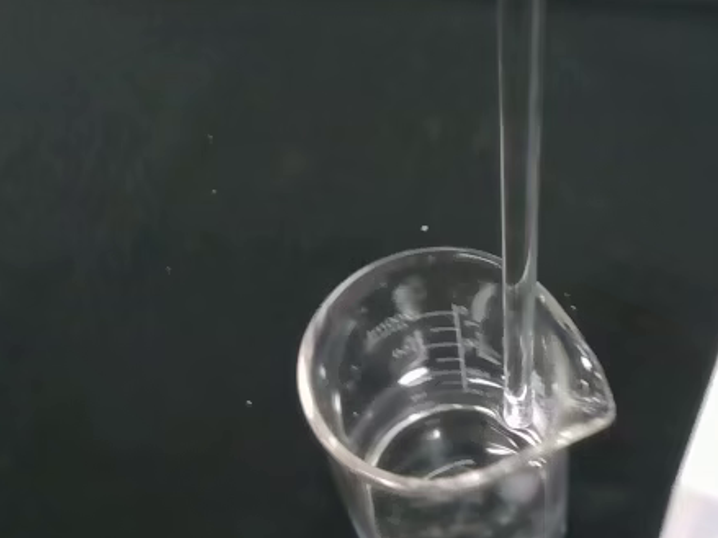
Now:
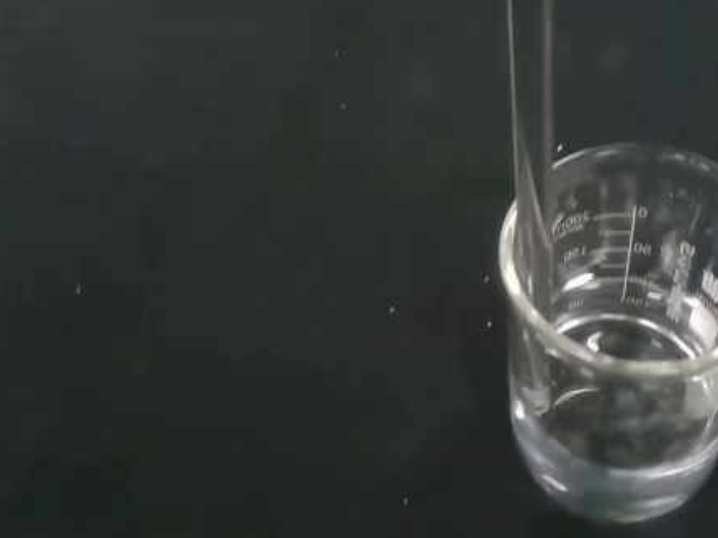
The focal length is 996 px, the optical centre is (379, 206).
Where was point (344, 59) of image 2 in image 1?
[219, 141]
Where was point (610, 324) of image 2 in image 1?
[450, 415]
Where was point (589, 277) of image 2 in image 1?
[423, 371]
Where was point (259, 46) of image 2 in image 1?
[136, 130]
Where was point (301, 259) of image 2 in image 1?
[165, 350]
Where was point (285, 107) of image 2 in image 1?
[158, 192]
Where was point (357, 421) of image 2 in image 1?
[210, 519]
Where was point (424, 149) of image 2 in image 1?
[293, 232]
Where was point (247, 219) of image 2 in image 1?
[114, 311]
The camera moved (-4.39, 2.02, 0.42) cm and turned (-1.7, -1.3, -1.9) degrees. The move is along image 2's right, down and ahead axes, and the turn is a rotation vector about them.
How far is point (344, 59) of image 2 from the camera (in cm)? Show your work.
Match in image 1: (219, 141)
Lens distortion: small
Without the rotation = (219, 141) rotated by (1.7, 1.3, 1.9) degrees = (244, 107)
Shift in x = 244 − 344 = -100 px
Pixels from centre = 244 − 379 = -135 px
Depth = (focal length × move right − pixels from centre × move ahead) / shift = (996 × (-4.39) − (-135) × 0.42) / (-100) = (-4372.44 − (-56.7)) / (-100) = -4315.74 / (-100) = 43.2 cm
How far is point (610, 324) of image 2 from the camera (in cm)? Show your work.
Match in image 1: (450, 415)
Lens distortion: small
Without the rotation = (450, 415) rotated by (1.7, 1.3, 1.9) degrees = (466, 387)
Shift in x = 466 − 610 = -144 px
Pixels from centre = 466 − 379 = 87 px
Depth = (focal length × move right − pixels from centre × move ahead) / shift = (996 × (-4.39) − 87 × 0.42) / (-144) = (-4372.44 − 36.54) / (-144) = -4408.98 / (-144) = 30.6 cm
